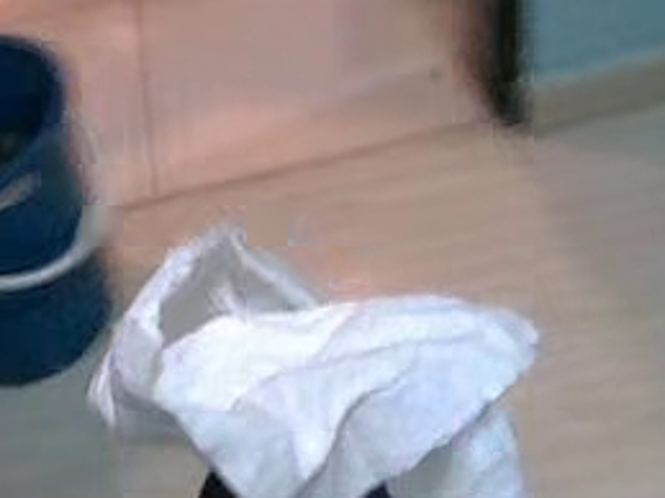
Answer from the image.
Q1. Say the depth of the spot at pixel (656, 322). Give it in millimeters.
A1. around 1051 millimeters

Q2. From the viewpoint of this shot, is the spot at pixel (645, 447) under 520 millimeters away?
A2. no

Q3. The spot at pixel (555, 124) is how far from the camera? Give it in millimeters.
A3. around 1276 millimeters

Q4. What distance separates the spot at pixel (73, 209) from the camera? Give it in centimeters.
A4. around 102 centimeters

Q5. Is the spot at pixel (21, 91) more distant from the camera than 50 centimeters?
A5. yes

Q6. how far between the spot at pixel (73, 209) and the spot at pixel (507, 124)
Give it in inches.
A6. around 22 inches

